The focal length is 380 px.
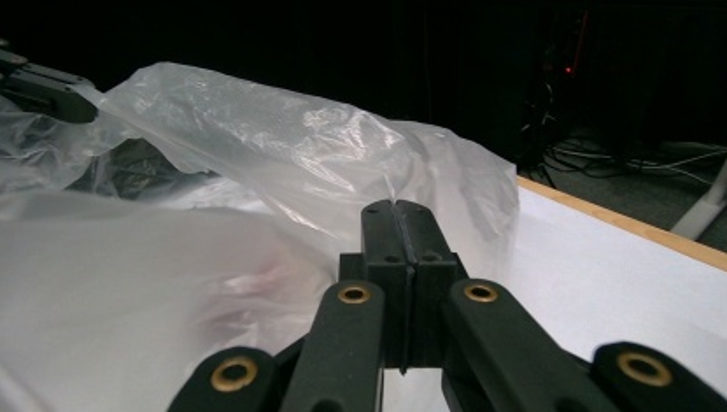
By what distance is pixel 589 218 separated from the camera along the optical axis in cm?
35.7

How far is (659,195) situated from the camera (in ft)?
4.82

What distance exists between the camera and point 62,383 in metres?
0.25

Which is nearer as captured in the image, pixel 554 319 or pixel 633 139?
pixel 554 319

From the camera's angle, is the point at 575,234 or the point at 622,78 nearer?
the point at 575,234

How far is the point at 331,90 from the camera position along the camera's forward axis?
1422 millimetres

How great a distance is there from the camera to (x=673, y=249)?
324 millimetres

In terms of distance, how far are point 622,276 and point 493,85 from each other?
1318 mm

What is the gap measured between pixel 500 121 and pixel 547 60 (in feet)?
1.33

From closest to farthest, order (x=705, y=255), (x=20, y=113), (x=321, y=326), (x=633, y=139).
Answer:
(x=321, y=326)
(x=20, y=113)
(x=705, y=255)
(x=633, y=139)

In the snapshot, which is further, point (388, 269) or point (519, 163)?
point (519, 163)

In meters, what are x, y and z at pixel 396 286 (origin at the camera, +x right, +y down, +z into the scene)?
(0.007, 0.017, 0.082)

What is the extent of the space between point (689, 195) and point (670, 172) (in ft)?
0.47

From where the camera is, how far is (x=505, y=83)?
1.47m

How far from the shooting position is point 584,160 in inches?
67.32

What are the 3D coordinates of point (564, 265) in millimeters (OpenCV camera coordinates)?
(165, 49, 313)

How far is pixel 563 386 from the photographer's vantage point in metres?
0.05

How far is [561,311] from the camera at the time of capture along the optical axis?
0.28m

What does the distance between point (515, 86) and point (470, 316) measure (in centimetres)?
159.2

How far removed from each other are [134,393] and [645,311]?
14.12 inches

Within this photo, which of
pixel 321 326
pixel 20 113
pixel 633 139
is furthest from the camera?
pixel 633 139

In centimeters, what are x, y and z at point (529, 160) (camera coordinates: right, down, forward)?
(72.6, -19.9, 166.3)

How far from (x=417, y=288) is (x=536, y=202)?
0.34 metres
